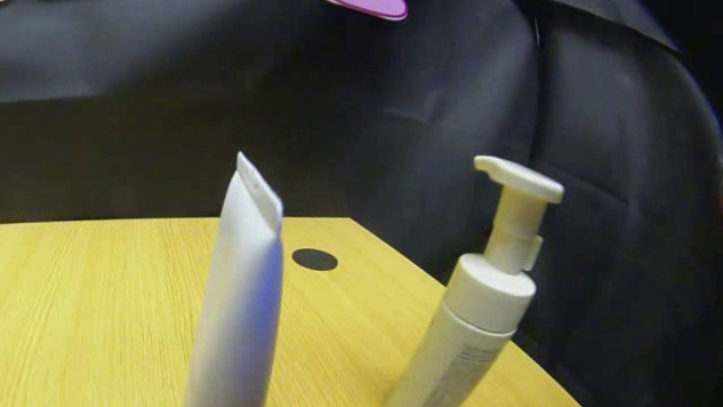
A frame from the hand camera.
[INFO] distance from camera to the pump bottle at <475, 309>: 14.6 centimetres
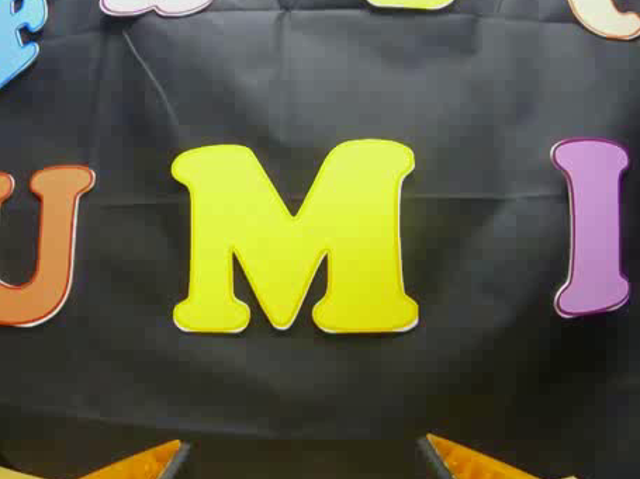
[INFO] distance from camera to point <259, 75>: 60.1 centimetres
